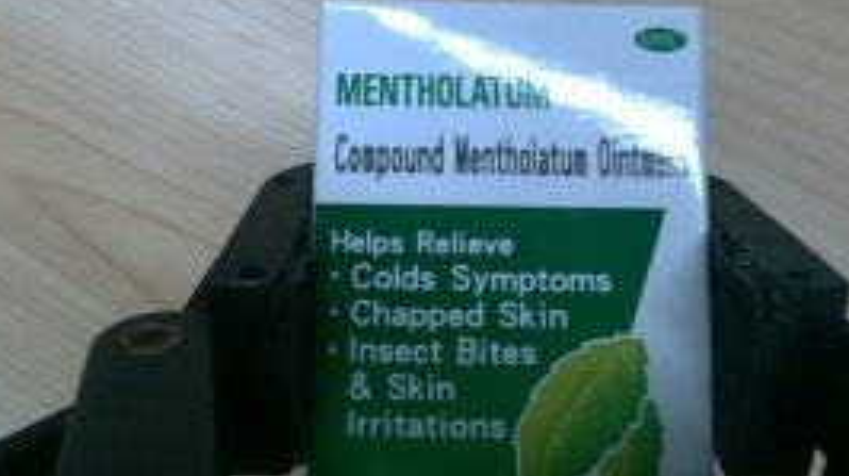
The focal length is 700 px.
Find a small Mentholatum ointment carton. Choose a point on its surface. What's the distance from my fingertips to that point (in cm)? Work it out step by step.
Where the fingertips would meet: at (484, 209), depth ≈ 11.2 cm
Small Mentholatum ointment carton: at (512, 368), depth ≈ 8.0 cm
Ahead = object depth − fingertip depth = 8.0 − 11.2 = -3.2 cm
Right of the fingertips ≈ 0.1 cm
Down from the fingertips ≈ 1.6 cm
Total distance = √(ahead² + right² + down²) = √((-3.2)² + 0.1² + 1.6²) = 3.6 cm
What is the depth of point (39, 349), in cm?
13.4
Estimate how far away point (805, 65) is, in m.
0.15
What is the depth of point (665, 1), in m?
0.15
